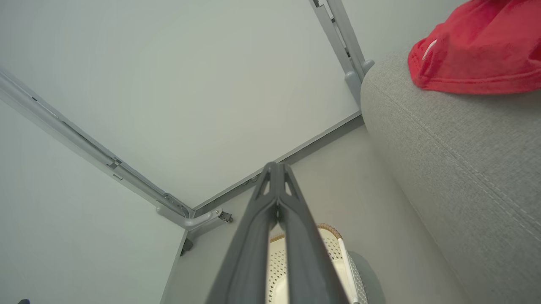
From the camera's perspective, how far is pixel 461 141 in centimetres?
21.9

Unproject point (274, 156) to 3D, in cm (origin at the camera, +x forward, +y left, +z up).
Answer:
(90.2, -1.9, -2.0)

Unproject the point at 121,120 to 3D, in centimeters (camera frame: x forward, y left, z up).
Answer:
(79.1, 57.2, 12.2)

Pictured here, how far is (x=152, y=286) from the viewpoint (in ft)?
2.349

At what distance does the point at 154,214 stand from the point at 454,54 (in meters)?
1.007

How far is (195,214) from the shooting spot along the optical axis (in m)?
1.080

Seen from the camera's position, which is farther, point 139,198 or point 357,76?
point 139,198

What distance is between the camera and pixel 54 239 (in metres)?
0.563

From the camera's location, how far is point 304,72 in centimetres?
71.7

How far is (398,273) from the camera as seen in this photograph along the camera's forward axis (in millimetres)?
442

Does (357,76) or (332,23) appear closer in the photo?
(332,23)

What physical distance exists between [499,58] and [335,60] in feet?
1.878

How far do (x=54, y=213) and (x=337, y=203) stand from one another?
86.0 centimetres

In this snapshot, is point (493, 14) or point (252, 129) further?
point (252, 129)

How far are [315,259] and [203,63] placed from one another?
2.462 ft

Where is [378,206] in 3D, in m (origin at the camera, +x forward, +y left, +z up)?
(0.574, -0.303, -0.151)

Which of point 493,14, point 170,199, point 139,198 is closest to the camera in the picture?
point 493,14

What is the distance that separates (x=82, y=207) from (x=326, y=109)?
909 millimetres

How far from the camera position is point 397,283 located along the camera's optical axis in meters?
0.431

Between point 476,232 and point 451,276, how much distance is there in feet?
0.954

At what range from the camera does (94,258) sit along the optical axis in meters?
0.622

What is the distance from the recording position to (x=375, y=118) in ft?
1.311

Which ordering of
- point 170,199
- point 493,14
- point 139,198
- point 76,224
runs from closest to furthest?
point 493,14, point 76,224, point 139,198, point 170,199
